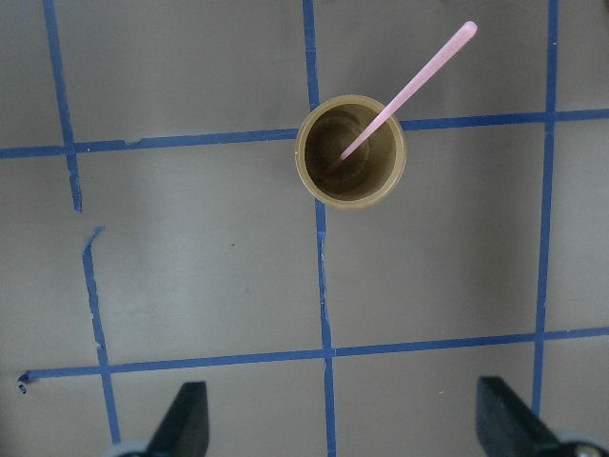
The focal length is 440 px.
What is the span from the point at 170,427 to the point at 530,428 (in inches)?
3.65

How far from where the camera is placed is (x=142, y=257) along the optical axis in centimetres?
46.1

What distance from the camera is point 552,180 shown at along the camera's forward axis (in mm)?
458

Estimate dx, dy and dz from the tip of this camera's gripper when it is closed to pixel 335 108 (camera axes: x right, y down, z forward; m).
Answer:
(0.011, -0.153, 0.191)

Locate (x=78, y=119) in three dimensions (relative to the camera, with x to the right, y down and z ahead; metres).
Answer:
(-0.222, -0.106, 0.431)

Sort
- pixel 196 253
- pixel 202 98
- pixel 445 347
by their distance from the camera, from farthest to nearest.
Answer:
1. pixel 445 347
2. pixel 196 253
3. pixel 202 98

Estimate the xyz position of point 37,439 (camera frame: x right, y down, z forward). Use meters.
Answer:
(-0.306, 0.240, 0.499)

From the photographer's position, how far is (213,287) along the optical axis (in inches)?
18.50

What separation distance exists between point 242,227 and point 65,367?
252 millimetres

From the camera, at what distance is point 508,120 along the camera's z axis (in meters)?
0.445

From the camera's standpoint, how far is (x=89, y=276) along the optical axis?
1.519ft

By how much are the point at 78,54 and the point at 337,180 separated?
275 millimetres

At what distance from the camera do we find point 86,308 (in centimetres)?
47.0

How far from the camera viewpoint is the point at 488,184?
45.7 centimetres

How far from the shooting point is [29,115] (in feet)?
1.408

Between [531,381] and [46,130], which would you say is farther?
[531,381]

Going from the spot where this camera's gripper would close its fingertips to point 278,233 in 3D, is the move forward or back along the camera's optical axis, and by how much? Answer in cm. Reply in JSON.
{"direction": "forward", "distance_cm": 30.0}

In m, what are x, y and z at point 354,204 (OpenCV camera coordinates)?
(0.036, -0.018, 0.335)

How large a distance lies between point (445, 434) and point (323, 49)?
0.447 metres

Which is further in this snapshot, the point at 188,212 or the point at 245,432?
the point at 245,432

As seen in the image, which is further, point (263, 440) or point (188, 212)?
point (263, 440)

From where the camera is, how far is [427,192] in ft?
1.498

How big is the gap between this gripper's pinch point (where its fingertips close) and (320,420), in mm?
381

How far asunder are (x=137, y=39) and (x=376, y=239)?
0.305 m

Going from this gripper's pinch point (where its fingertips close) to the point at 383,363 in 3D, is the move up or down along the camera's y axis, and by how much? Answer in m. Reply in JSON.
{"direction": "down", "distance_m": 0.093}

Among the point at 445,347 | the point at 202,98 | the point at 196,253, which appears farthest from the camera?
the point at 445,347

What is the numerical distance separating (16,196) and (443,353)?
48.0cm
